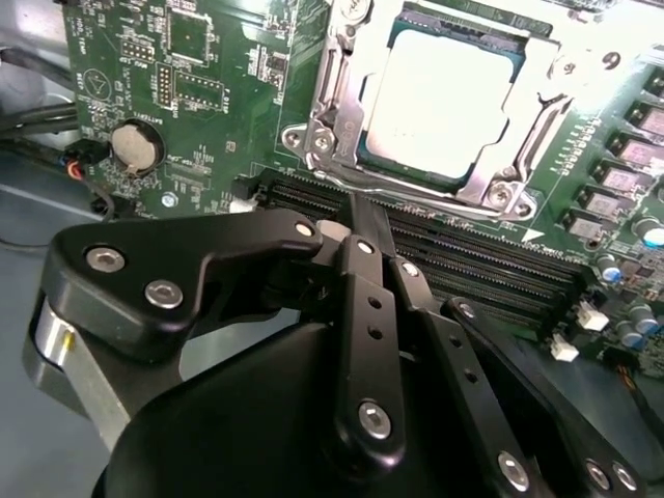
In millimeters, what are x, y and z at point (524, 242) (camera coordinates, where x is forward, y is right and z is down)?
(167, 79, -2)

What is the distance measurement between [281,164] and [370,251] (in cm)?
6.9

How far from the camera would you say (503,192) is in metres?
0.15

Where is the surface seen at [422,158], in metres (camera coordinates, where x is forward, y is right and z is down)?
(0.149, 0.033, -0.032)

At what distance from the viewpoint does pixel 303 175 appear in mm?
170

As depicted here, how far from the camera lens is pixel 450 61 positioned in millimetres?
130

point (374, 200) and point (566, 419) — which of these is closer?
point (566, 419)

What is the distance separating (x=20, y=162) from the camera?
0.22m

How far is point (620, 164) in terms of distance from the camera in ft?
0.46

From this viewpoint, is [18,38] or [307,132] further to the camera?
[18,38]

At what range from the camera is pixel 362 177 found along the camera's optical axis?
0.16m

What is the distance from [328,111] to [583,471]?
0.412 feet

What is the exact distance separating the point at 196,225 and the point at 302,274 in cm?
3.1

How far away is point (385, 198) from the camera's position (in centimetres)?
16.8

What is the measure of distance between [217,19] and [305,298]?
0.345 ft

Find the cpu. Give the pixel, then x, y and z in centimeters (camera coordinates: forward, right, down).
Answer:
(441, 99), at (13.6, 3.7, -4.9)

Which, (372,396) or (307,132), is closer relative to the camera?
(372,396)

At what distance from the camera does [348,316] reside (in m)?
0.08
